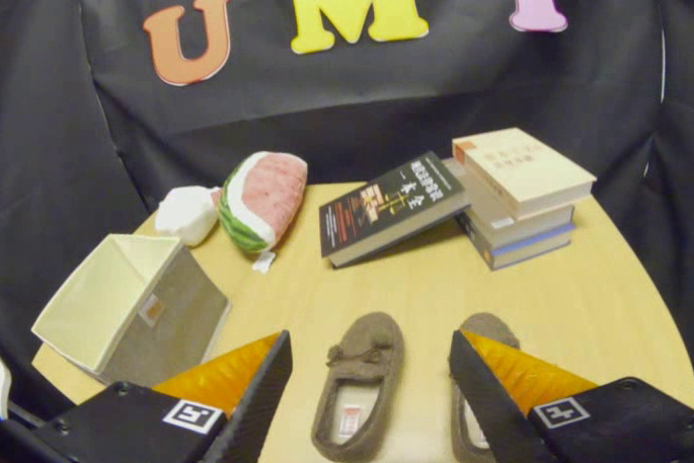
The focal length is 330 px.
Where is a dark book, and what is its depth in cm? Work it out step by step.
Location: (391, 207)
Edge pixels: (320, 242), (455, 177)
Size in the image = √((455 - 320)² + (242 - 177)²) = 150 px
True size ≈ 26.5 cm
Distance from the camera = focal length · true size / size in the image = 330 · 26.5 / 150 = 58.3 cm
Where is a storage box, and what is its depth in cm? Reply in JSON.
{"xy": [134, 308], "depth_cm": 27.5}
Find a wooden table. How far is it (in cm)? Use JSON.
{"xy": [594, 299], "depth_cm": 37.2}
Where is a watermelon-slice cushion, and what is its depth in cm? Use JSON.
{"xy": [263, 199], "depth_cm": 58.9}
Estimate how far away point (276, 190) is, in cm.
62.3
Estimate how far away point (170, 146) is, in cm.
91.3
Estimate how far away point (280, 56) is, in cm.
76.5
